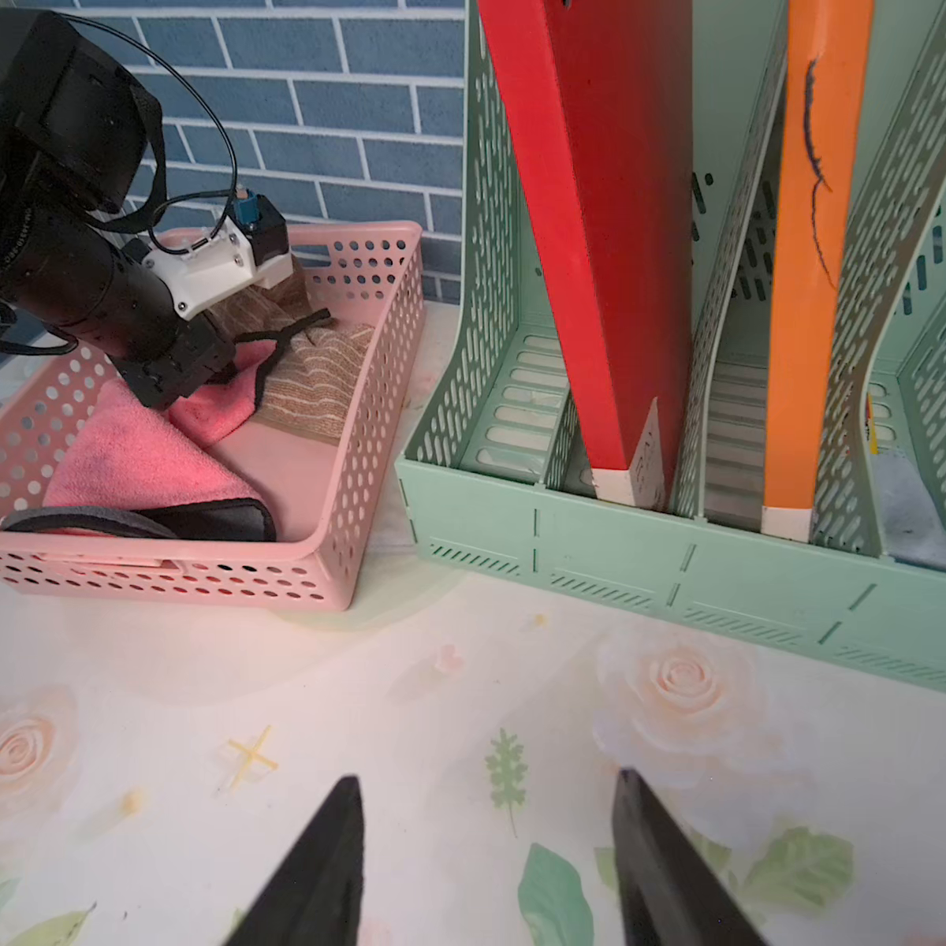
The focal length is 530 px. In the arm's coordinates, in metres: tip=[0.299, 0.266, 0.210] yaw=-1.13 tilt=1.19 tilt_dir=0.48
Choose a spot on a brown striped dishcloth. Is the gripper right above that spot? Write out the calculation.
Brown striped dishcloth: pixel (311, 382)
Where the gripper would land: (512, 912)
Error right in the image ~ -0.155 m
Error up in the image ~ 0.336 m
Image right, in the arm's axes = (cos(yaw), sin(yaw)) = (cos(-1.13), sin(-1.13)) = (0.427, -0.904)
Image up, in the arm's axes = (-sin(yaw), cos(yaw)) = (0.904, 0.427)
Move = error right * image right + error up * image up = -0.155 * (0.427, -0.904) + 0.336 * (0.904, 0.427) = (0.238, 0.284) m
Goal = tip + move = (0.299, 0.266) + (0.238, 0.284) = (0.537, 0.550) m
Length of the move = sqrt(0.238**2 + 0.284**2) = 0.371 m
Lined up (within 0.02 m)? 0.371 >= 0.02, so no
